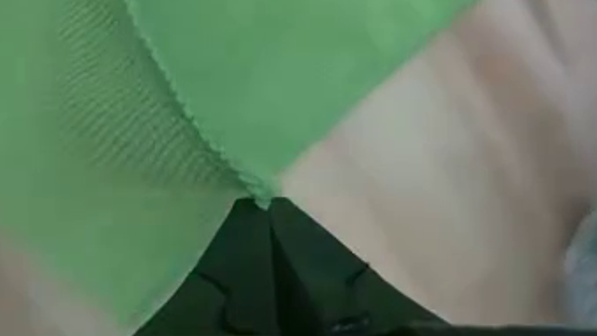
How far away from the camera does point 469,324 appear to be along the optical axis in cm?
29.6

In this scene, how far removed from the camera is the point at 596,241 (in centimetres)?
29.8

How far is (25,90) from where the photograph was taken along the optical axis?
21.4 centimetres

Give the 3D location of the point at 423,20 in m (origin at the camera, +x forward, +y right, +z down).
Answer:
(0.282, 0.058, -0.071)

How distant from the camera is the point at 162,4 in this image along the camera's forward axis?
0.766 ft

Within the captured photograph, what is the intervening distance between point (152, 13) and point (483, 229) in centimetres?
18.8

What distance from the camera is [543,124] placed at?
30.9cm

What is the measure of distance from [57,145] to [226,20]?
0.09 meters

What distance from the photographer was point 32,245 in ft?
0.71

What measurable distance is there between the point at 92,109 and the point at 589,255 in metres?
0.24

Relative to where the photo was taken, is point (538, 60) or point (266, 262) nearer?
point (266, 262)

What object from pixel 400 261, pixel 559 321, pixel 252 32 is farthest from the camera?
pixel 559 321

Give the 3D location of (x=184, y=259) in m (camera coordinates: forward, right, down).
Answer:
(0.242, -0.049, 0.039)

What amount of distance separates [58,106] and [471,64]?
7.69 inches

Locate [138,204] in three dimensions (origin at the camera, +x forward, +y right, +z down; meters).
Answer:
(0.233, -0.067, 0.016)

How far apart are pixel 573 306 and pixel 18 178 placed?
0.27 m

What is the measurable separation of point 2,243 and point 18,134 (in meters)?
0.04

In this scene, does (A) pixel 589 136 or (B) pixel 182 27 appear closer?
(B) pixel 182 27

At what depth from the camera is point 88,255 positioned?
0.23m

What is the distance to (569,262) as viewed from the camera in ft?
1.02

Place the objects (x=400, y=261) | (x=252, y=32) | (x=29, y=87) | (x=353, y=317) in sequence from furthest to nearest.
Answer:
(x=400, y=261)
(x=252, y=32)
(x=29, y=87)
(x=353, y=317)

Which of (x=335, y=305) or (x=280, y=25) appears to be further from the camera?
(x=280, y=25)

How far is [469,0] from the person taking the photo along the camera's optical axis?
0.955ft
